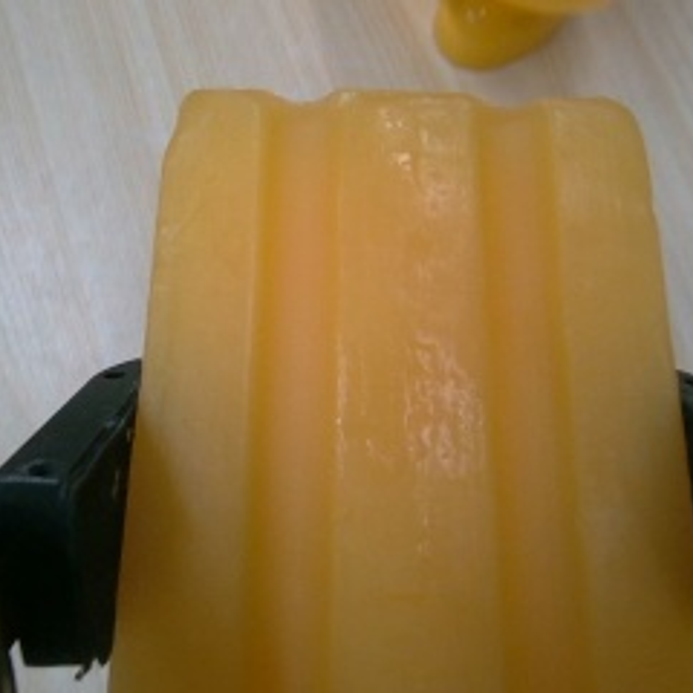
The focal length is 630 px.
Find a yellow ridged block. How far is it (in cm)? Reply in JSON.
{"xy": [411, 512], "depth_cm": 7.2}
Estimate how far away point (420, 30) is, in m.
0.195
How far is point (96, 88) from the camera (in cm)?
19.0
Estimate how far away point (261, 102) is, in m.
0.087
